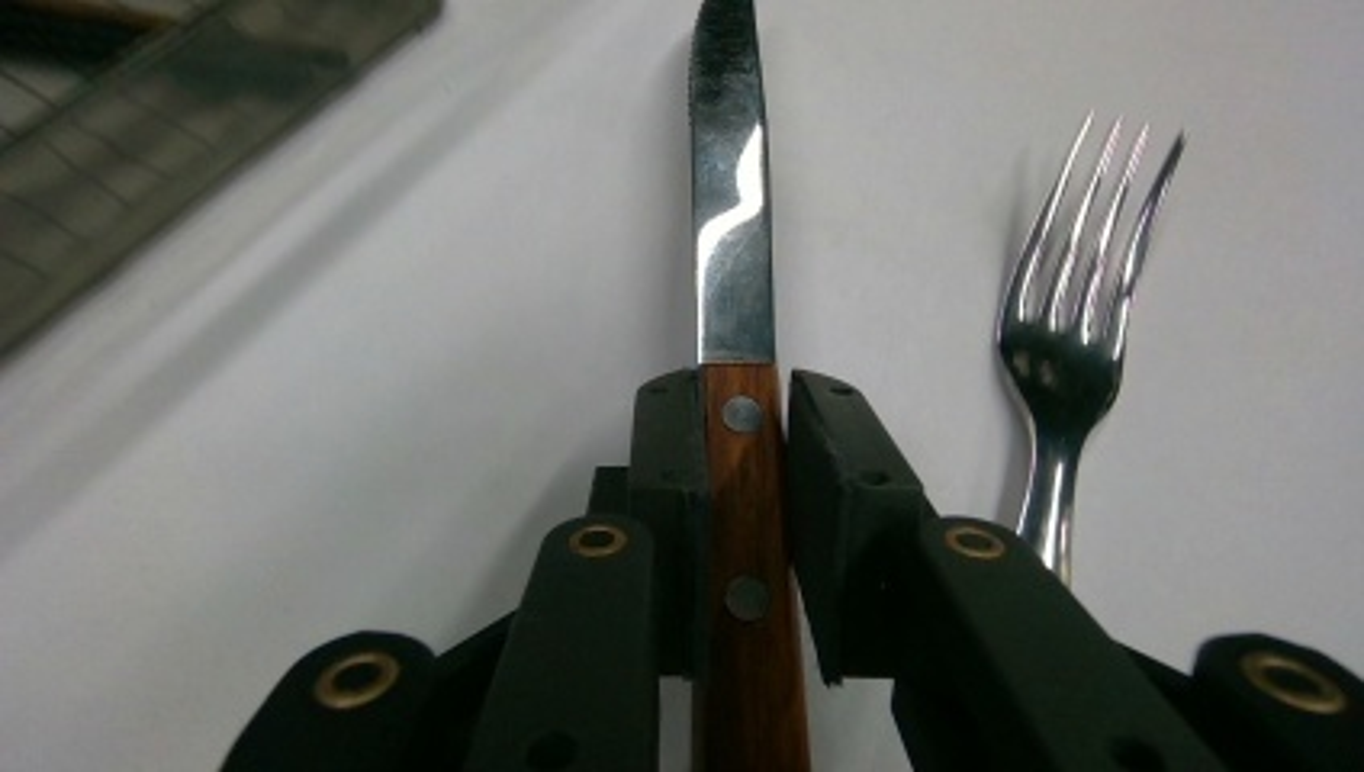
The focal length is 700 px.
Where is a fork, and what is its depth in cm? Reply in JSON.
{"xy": [1063, 316], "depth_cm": 13.7}
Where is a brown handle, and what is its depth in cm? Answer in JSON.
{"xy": [751, 738], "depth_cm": 7.8}
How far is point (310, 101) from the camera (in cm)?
15.6
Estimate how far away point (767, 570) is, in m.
0.085
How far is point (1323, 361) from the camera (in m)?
0.134
